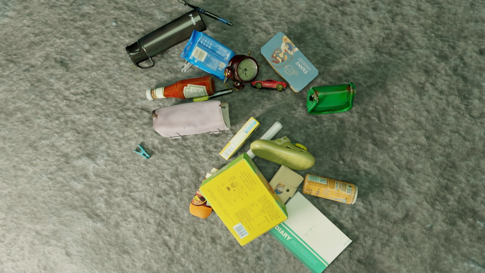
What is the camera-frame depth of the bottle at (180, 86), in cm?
103.9
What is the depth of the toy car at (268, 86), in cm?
101.7
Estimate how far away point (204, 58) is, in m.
0.995
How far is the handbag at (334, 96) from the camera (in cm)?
96.6
